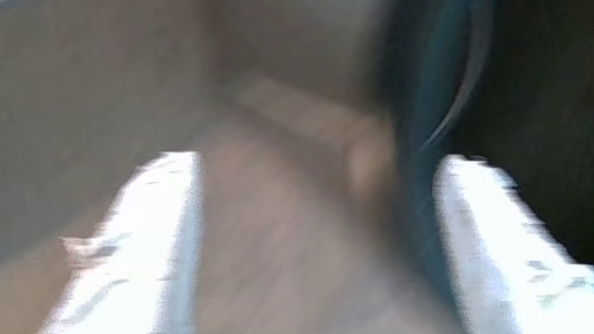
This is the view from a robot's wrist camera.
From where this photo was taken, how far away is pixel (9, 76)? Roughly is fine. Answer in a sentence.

That's 46 cm.

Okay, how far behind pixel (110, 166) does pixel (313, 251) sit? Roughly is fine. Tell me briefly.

By about 8 cm.

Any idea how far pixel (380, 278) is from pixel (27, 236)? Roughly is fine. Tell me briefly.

roughly 33 cm

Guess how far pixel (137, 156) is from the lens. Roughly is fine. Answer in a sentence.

It's 50 cm away.

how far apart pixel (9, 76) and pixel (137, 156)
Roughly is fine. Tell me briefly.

Straight line: 11 cm.

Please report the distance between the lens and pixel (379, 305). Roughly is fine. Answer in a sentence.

The depth is 61 cm.

